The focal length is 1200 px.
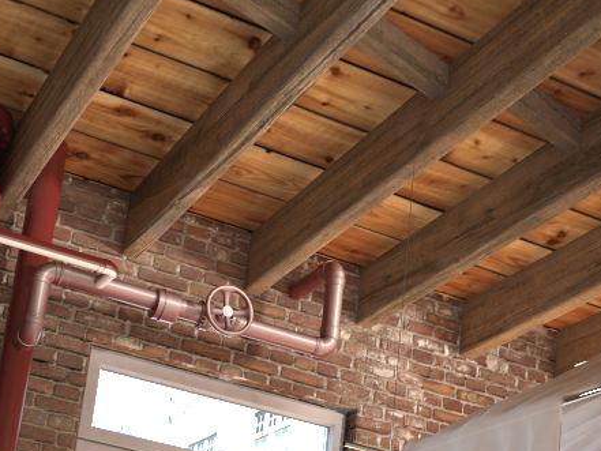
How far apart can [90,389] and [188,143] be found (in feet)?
3.55

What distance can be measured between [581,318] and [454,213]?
50.0 inches

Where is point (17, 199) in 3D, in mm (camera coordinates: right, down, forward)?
(-1118, -104, 4760)

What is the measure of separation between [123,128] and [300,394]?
1424mm

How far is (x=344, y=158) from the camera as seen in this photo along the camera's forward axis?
4858 mm

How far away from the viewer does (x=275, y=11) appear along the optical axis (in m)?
4.01

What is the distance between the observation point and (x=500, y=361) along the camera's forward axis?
5.95m

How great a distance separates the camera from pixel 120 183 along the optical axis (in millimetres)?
5163

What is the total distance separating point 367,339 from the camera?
560 centimetres

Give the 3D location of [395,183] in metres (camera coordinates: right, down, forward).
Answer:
(0.34, -0.15, 4.50)

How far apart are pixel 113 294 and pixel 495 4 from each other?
5.64 feet

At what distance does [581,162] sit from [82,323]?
6.67 ft

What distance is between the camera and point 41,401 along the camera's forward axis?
471cm

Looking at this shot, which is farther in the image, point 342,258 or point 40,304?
point 342,258

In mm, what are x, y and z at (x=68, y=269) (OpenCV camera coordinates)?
(-875, 160, 4535)

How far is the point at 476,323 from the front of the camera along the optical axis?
19.0 feet

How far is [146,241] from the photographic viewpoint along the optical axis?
5.01m

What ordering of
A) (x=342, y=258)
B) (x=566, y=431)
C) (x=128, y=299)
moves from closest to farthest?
(x=566, y=431)
(x=128, y=299)
(x=342, y=258)

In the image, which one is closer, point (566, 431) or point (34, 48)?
point (566, 431)

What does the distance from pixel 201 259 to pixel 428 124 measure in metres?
1.39

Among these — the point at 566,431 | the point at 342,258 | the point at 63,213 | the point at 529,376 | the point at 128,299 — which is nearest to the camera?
the point at 566,431

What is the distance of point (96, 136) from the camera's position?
15.9 ft

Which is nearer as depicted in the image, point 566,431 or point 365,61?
point 566,431
